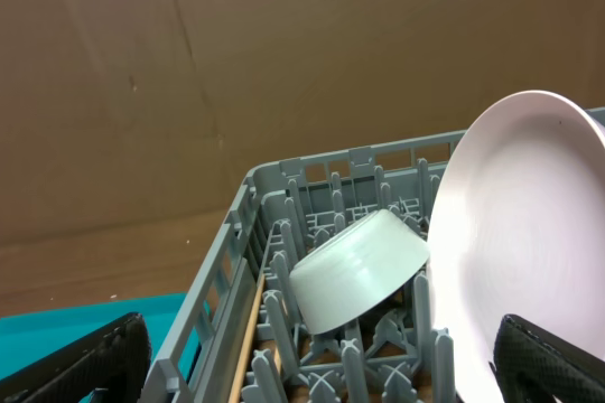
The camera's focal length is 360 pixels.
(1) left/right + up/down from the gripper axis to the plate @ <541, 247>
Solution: right by 128 mm and down by 41 mm
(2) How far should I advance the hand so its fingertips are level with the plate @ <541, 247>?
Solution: 108 mm
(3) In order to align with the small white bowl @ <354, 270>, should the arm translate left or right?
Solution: right
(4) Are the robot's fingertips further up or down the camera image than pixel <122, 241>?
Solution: down
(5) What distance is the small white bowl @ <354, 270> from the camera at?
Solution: 238 mm
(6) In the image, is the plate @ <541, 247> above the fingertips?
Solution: yes
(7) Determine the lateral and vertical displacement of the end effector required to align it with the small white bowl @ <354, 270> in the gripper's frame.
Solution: right by 21 mm and down by 70 mm
